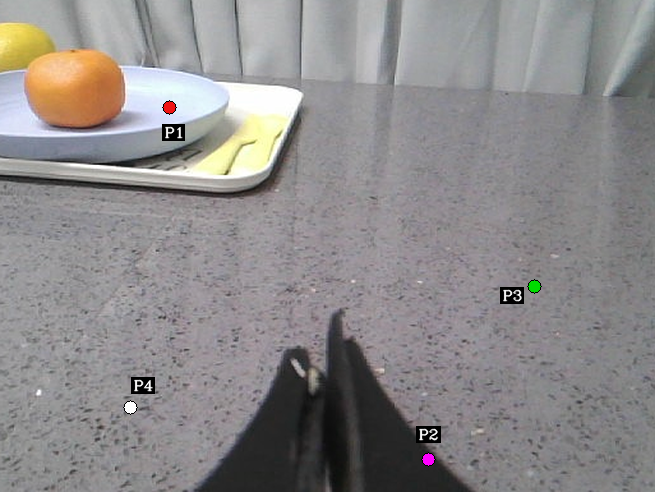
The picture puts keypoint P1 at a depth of 567 millimeters.
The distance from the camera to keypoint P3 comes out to 329 millimeters.
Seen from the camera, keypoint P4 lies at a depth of 233 millimeters.
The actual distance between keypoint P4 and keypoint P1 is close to 389 millimeters.
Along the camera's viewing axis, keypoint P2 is 78 millimeters out.
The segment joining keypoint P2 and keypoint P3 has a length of 268 millimeters.
